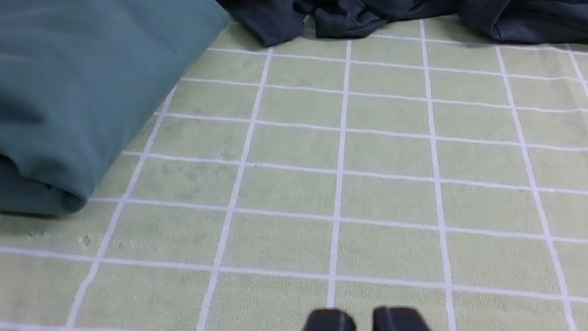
So which is further, point <483, 84> or point <534, 189>? Answer: Point <483, 84>.
Which one is closer to the lens, point <91, 1> or point <54, 137>, in this image? Answer: Point <54, 137>.
Need depth of point <344, 220> from the camera. Answer: 14.4 in.
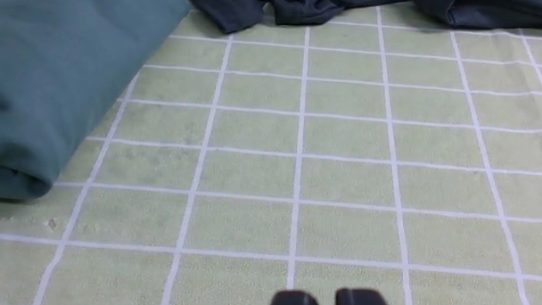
So which is further, point <107, 3> or point <188, 194>? Answer: Point <107, 3>.
Which one is closer to the lens, point <146, 272> or point <291, 76>, in this image? Answer: Point <146, 272>.
Need depth of point <341, 32> from the camera. Answer: 20.2 in.
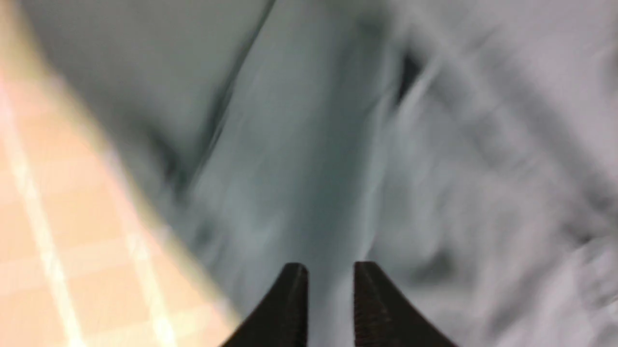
So which is further, point <347, 118> or point <531, 20>? Answer: Point <531, 20>.
Which one is closer to the lens, point <483, 16> or point <196, 303>, in this image? Answer: Point <196, 303>.
Need depth of point <316, 232> from the camera. Answer: 10.3 in.
